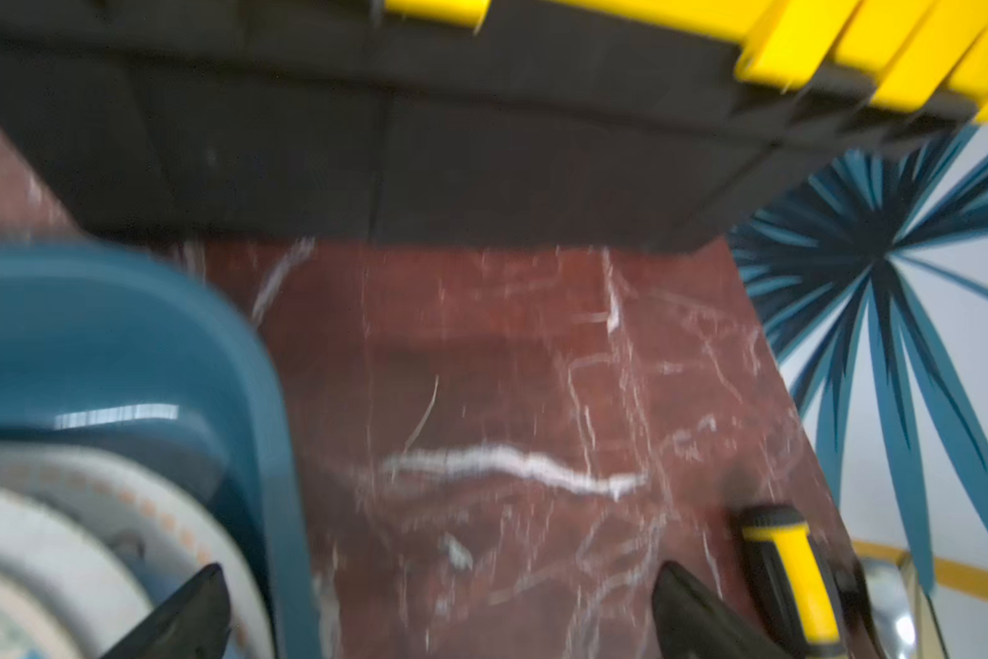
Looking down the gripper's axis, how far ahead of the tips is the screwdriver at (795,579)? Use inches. About 2.4 in
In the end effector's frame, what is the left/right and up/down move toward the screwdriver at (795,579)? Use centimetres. 15.5 cm right / 8.2 cm down
